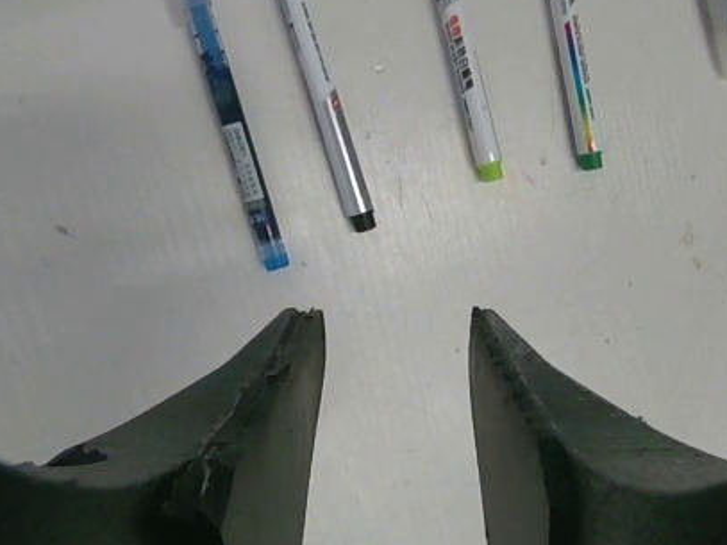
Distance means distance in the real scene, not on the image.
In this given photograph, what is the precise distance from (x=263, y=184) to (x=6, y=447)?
0.440 feet

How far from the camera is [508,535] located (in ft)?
0.324

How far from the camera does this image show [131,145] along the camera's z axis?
0.856 feet

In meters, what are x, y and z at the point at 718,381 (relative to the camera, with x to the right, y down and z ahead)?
(0.170, 0.052, 0.328)

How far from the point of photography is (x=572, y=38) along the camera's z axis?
0.936 ft

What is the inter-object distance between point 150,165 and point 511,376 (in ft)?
0.648

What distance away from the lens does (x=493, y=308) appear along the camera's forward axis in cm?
29.9

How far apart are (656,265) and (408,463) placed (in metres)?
0.143

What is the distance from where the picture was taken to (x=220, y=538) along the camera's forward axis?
70 mm

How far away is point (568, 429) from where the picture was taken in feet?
0.273

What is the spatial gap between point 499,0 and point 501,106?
0.044 m

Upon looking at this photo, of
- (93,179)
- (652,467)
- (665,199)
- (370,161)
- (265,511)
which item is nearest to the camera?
(652,467)

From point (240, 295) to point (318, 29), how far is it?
4.27 inches

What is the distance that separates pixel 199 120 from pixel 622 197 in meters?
0.185

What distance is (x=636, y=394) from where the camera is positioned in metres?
0.319

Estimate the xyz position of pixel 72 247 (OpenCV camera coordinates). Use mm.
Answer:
(-106, -9, 260)

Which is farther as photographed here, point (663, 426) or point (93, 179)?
point (663, 426)

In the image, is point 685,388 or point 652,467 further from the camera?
point 685,388

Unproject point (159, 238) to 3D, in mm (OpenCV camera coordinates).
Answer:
(-76, -13, 267)

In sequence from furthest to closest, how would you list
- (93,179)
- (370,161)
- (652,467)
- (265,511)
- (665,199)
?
(665,199) → (370,161) → (93,179) → (265,511) → (652,467)

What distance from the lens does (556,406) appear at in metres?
0.092

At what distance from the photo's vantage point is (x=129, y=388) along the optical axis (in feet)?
0.886

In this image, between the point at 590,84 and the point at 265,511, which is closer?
the point at 265,511
